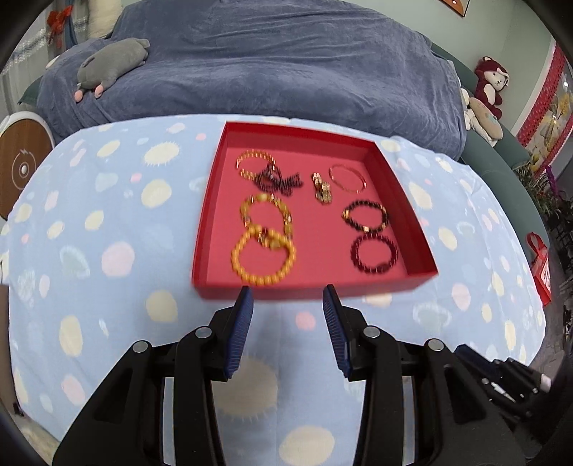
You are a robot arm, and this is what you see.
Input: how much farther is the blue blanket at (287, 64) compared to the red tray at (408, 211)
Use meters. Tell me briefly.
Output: Roughly 0.540 m farther from the camera.
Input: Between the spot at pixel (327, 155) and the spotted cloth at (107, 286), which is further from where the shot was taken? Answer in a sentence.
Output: The spot at pixel (327, 155) is deeper.
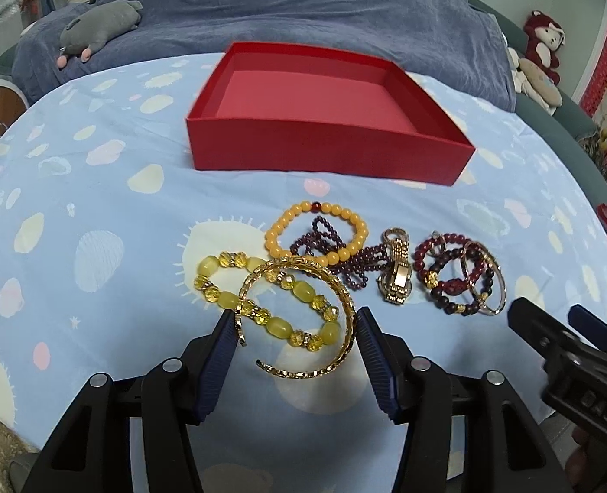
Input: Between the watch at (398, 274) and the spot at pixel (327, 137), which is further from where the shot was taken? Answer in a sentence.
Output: The spot at pixel (327, 137) is deeper.
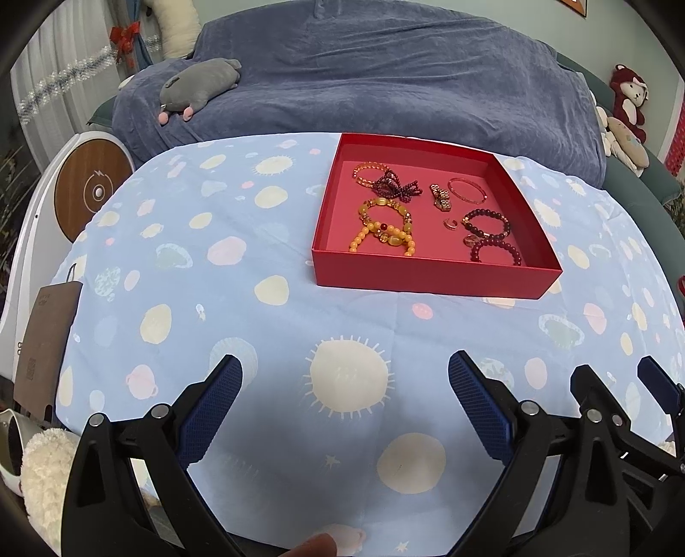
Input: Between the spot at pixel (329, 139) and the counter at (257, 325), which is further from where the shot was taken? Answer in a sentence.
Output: The spot at pixel (329, 139) is deeper.
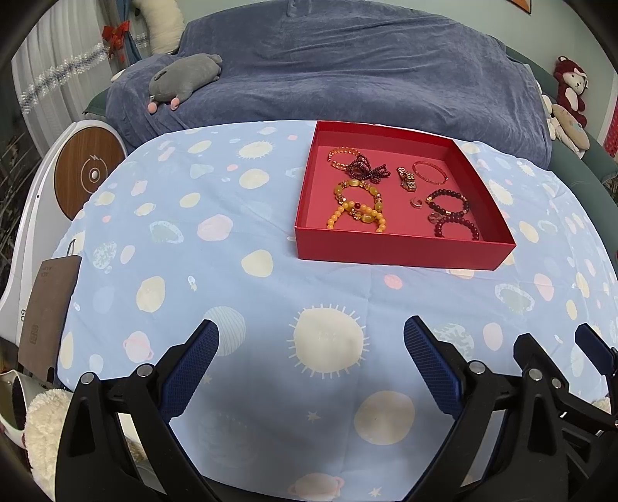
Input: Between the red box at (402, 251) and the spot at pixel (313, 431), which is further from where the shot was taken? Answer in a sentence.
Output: The red box at (402, 251) is deeper.
